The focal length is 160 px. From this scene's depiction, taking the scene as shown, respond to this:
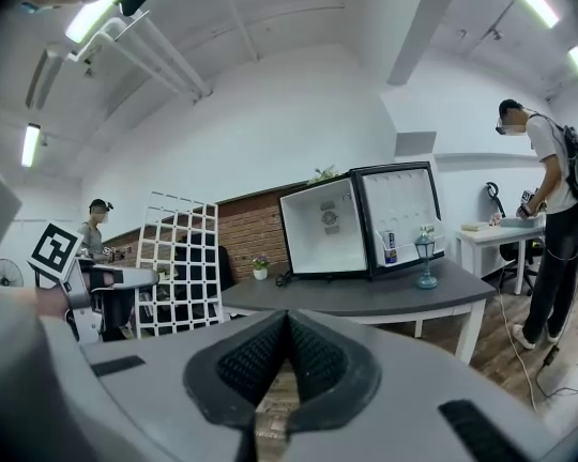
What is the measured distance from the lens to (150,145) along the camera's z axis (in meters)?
1.594

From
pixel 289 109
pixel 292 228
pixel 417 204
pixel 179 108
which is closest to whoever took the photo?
pixel 417 204

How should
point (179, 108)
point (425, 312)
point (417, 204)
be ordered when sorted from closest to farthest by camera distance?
point (425, 312)
point (417, 204)
point (179, 108)

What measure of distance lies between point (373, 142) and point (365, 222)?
3.094 feet

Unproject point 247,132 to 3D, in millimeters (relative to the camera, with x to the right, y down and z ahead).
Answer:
(-390, -927, 1347)

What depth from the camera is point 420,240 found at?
451 millimetres

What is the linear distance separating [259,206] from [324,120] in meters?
0.973

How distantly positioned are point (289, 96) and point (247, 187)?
97.2cm

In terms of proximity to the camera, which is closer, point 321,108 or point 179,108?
point 321,108

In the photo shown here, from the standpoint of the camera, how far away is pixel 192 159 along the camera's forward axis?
1.458 meters

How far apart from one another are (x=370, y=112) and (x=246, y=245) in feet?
5.387

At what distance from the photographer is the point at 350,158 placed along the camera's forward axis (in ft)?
3.843

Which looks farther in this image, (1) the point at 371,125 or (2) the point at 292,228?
(1) the point at 371,125

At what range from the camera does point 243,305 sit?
64.5 centimetres

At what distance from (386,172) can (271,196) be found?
3.451ft

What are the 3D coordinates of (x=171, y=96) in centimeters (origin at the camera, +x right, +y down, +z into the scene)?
(-163.7, -185.1, 154.9)

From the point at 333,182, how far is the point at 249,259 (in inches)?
44.36

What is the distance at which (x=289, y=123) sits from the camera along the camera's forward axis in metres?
1.271

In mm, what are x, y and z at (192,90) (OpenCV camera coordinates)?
(-1153, -1653, 1367)

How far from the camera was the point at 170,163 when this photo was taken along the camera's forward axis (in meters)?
1.514

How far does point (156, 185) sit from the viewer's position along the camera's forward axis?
155.6cm

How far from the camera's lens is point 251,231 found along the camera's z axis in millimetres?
1508

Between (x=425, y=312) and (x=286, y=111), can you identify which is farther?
(x=286, y=111)
